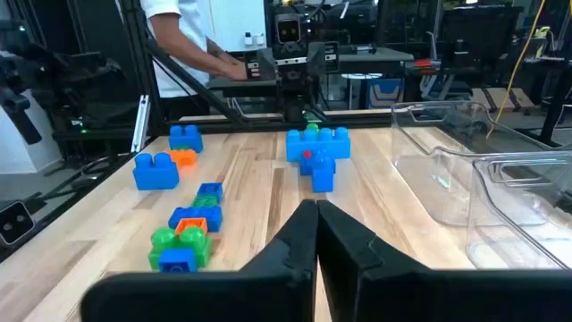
- With y measured upward from the image's bottom edge, is the y of the wider blue brick at (185,137) greater than the y of the green block at (191,238)?
= yes
- Scrolling through this picture from its lower end, which of the wider blue brick at (185,137) or the green block at (191,238) do you come across first?
= the green block
- Does a leftward nudge carry the wider blue brick at (185,137) toward the centre or away from the centre of the image?
= away from the centre
- If the robot turns its camera a little to the right, does the green block at (191,238) move toward the middle of the view?
= no
- Dragging the small blue block at (155,174) to the right in the image: away from the centre or toward the centre?
= toward the centre
